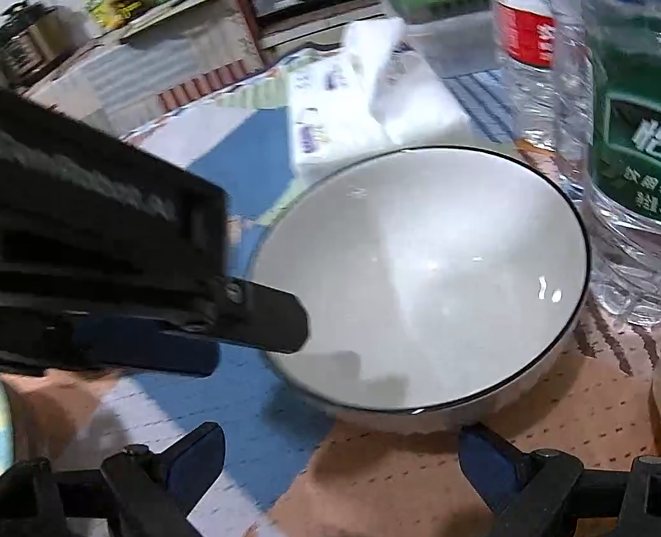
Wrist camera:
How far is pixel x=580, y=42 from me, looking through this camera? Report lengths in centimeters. about 15.0cm
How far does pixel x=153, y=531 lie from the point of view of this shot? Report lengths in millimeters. about 60mm
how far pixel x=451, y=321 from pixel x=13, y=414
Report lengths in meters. about 0.204m
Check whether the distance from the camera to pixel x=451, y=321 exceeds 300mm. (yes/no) no
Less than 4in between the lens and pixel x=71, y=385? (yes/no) no
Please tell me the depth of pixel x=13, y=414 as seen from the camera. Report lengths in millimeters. about 179mm
